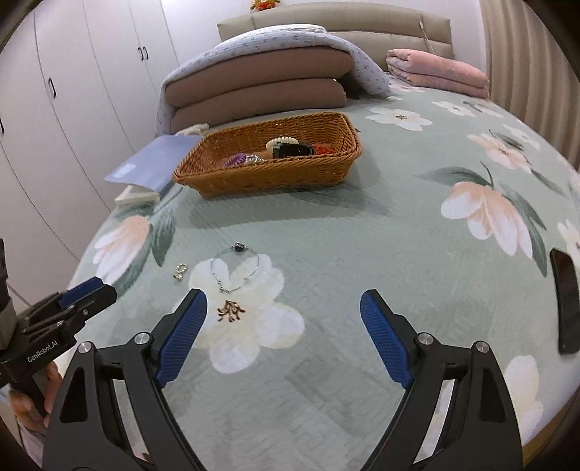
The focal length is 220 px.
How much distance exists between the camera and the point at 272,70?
0.568 metres

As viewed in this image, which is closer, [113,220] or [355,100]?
[113,220]

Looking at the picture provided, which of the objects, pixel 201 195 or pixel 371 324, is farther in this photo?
pixel 201 195

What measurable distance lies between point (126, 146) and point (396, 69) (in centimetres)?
183.3

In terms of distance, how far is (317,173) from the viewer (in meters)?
0.296

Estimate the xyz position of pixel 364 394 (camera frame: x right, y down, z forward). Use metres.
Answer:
(0.066, 0.131, 0.136)

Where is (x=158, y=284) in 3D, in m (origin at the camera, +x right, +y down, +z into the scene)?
(-0.161, 0.068, 0.253)

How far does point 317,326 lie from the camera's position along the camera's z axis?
0.188m

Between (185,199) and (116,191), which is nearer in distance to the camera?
(185,199)

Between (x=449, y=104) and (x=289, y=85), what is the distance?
2.259ft

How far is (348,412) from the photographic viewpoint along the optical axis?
128 mm

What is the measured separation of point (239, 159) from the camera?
0.345 meters

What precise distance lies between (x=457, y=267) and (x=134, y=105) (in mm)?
1801

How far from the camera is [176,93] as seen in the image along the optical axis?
60.1cm

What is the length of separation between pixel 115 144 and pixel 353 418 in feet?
5.180

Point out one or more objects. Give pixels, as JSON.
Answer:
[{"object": "bracelet", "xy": [236, 268]}]

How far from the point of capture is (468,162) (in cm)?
31.7

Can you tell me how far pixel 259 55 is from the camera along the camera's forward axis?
0.544m
